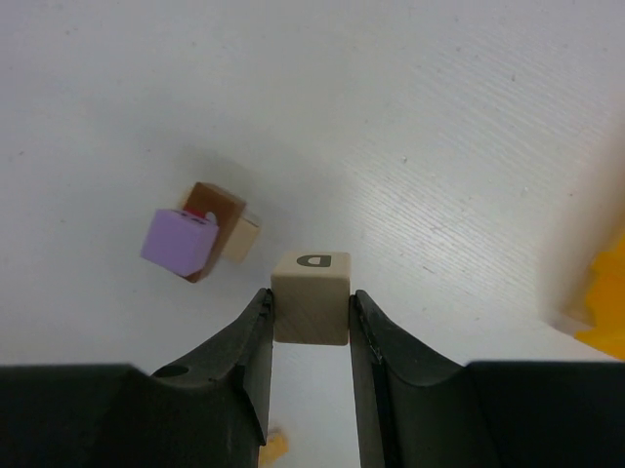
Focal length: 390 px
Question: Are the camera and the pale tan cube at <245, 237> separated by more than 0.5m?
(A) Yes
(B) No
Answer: (B) No

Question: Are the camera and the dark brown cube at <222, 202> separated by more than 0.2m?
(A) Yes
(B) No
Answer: (A) Yes

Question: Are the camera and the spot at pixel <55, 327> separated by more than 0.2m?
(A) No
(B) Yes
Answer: (B) Yes

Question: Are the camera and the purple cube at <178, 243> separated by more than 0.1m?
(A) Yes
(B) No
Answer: (A) Yes

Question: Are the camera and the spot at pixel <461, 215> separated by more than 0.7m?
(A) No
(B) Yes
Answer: (A) No

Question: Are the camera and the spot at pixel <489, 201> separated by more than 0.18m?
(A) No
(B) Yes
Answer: (B) Yes

